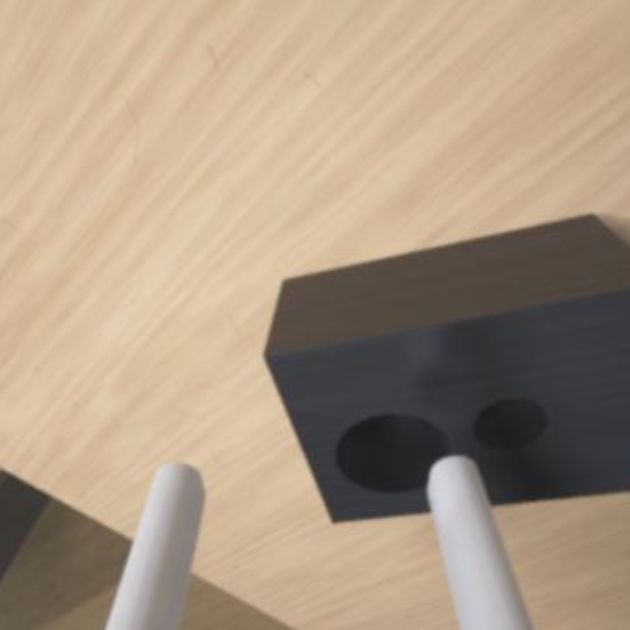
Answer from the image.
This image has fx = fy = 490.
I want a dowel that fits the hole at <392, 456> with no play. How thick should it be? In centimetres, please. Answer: 4
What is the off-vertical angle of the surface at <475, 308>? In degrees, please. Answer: 1
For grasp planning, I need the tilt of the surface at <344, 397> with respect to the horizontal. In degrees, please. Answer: 0
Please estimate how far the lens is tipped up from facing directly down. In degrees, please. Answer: 32
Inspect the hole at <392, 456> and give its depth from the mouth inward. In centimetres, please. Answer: 4
